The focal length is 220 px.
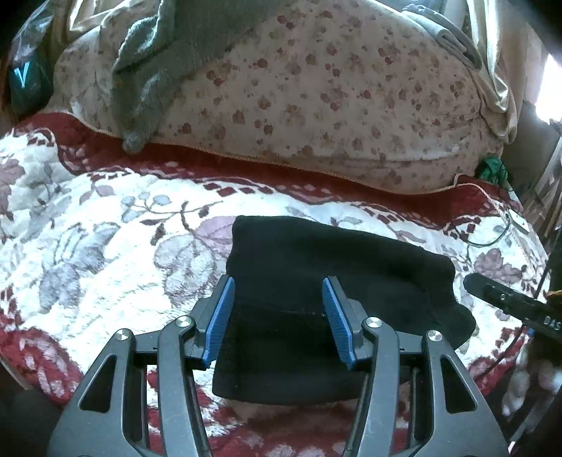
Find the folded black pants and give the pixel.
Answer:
(315, 281)

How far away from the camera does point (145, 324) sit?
0.500 feet

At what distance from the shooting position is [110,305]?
15.3cm

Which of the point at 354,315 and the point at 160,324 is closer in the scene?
the point at 354,315

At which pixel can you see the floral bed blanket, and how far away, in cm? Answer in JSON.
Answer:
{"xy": [106, 246], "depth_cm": 18.7}

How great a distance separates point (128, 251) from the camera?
195 millimetres

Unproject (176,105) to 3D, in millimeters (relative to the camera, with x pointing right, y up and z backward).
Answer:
(-217, 265, -365)

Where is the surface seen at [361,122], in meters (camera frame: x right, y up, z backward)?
(0.185, 0.241, -0.411)

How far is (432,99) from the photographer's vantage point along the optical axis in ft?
1.31

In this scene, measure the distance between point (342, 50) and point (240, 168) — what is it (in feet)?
1.21

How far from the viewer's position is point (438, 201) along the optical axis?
44.5 cm

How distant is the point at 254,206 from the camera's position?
301 mm

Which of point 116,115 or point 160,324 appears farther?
point 116,115

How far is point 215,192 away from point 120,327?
0.750 ft

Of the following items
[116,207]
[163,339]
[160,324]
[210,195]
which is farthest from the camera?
[210,195]

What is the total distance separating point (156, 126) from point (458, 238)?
2.375 feet

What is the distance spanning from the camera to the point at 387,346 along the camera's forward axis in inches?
2.52

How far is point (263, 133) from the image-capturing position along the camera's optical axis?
1.320ft

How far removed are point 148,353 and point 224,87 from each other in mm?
466
